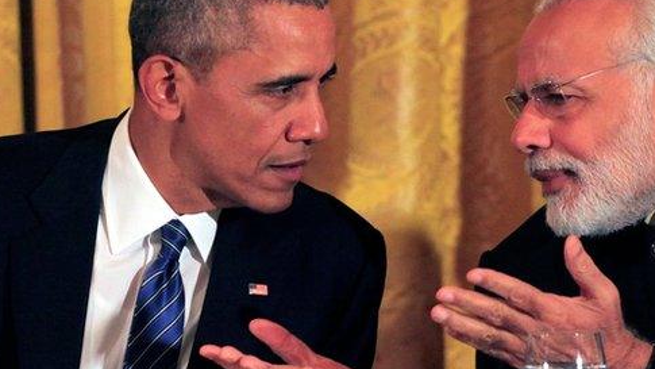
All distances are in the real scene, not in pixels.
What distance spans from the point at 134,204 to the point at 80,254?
0.64ft

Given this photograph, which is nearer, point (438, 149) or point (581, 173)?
point (581, 173)

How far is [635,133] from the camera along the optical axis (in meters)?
5.80

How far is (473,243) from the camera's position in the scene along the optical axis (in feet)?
23.3

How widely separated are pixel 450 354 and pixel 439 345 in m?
0.05

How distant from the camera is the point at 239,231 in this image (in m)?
5.95

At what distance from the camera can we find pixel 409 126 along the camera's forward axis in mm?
6855

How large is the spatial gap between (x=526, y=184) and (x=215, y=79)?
4.61 feet

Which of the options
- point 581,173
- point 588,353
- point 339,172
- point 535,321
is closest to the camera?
point 588,353

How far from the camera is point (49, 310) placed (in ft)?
18.6

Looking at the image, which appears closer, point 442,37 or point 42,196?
point 42,196

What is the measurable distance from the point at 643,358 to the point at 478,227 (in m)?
2.23

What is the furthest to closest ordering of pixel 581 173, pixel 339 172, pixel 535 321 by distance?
pixel 339 172 > pixel 581 173 > pixel 535 321

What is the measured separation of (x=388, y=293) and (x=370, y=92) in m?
0.44

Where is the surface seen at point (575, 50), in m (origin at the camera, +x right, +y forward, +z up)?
(0.46, 5.84, 0.25)

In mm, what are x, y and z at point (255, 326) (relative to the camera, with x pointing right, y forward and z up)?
(-118, 5218, -233)

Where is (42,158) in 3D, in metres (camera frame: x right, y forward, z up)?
(-0.54, 6.04, 0.05)

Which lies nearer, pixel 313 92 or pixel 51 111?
pixel 313 92

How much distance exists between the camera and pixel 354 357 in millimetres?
6029

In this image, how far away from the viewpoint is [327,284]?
6.00 m

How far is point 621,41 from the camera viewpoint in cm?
583

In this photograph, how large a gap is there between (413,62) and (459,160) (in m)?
0.38

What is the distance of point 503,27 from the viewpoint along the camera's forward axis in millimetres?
7058
